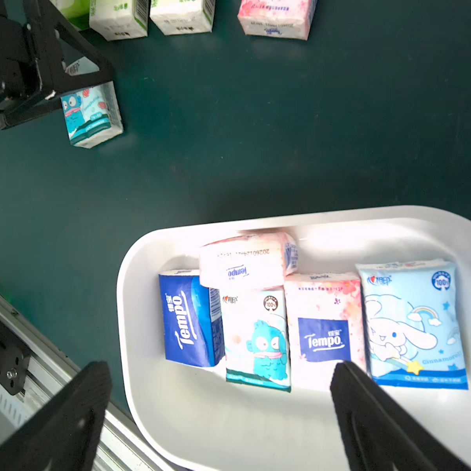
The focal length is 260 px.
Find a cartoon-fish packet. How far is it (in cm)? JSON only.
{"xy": [259, 338], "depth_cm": 20.3}
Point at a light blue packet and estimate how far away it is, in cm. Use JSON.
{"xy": [413, 322], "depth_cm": 16.6}
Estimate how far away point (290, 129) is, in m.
0.222
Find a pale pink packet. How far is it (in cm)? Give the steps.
Position in the image: (247, 260)
Opposite edges: (246, 234), (250, 288)
Size in the image = √((250 - 246)² + (288 - 234)²) = 54 px
Real size ≈ 3.2 cm
Depth = focal length × real size / size in the image = 260 × 3.2 / 54 = 15.4 cm
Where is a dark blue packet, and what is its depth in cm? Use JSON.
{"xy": [189, 322], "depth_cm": 22.4}
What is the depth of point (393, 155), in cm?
19.5
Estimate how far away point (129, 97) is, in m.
0.283
